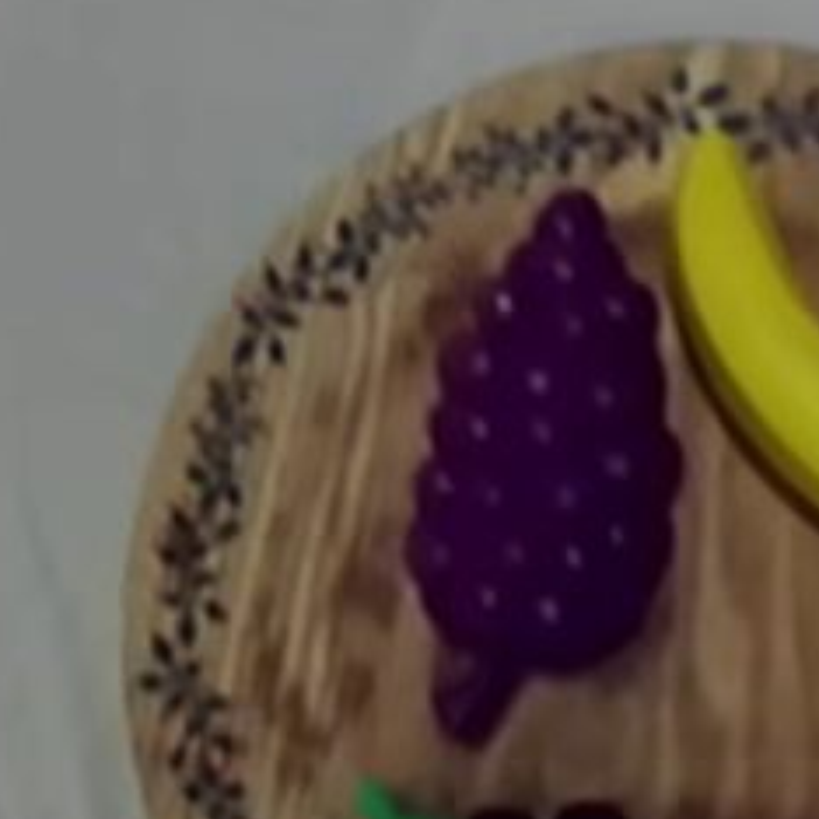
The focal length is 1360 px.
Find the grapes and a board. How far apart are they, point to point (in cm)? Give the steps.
Grapes: pixel (547, 495), depth ≈ 33.6 cm
Board: pixel (789, 722), depth ≈ 35.0 cm
Offset across the image ≈ 8.7 cm
Depth offset = 35.0 − 33.6 = 1.4 cm
Distance = √(offset across the image² + depth offset²) = √(8.7² + 1.4²) = 8.8 cm
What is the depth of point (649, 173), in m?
0.37
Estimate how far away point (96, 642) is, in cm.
42.0
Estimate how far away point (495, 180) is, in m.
0.39
